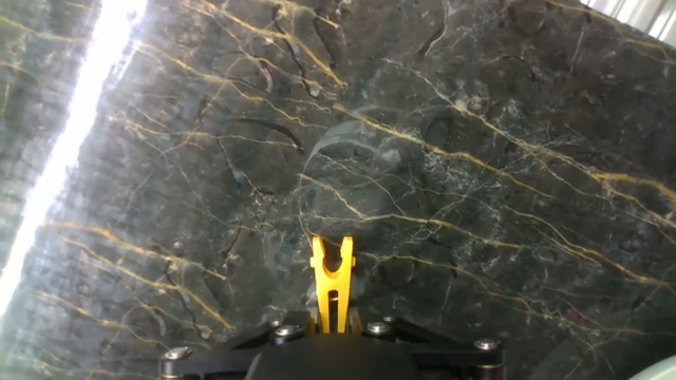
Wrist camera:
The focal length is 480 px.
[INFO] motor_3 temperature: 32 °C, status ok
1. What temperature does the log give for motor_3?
The log gives 32 °C for motor_3.
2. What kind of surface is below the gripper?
Dark marble-like stone with golden veins
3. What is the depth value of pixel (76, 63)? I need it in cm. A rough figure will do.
Somewhere near 25 centimetres.
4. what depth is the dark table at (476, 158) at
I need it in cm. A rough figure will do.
Looks like 25 centimetres.
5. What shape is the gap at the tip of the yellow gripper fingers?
The gap is rounded, with a narrow opening between the two tips.
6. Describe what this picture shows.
A gripper with yellow fingers and a black body is held over a dark, veined stone-like surface with a bright streak of light on the left.
